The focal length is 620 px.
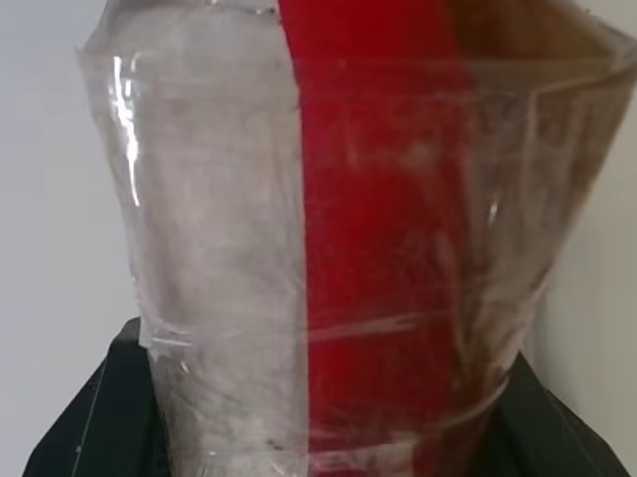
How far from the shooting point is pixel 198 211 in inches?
2.39

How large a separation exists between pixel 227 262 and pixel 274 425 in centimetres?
1.8

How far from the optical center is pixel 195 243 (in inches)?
2.41

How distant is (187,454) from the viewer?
0.224 ft

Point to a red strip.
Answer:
(346,285)

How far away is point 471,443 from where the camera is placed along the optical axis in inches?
2.70

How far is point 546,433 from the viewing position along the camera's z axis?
6.8 centimetres

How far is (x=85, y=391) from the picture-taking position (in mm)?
68

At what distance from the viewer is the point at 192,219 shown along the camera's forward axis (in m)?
0.061

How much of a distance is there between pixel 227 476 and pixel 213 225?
29 mm

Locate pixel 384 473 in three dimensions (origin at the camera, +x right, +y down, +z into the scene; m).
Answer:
(0.007, 0.024, 0.064)

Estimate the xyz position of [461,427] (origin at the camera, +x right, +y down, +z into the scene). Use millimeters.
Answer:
(15, 20, 67)

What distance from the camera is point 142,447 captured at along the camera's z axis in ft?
0.204

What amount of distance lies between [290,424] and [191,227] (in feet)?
0.073
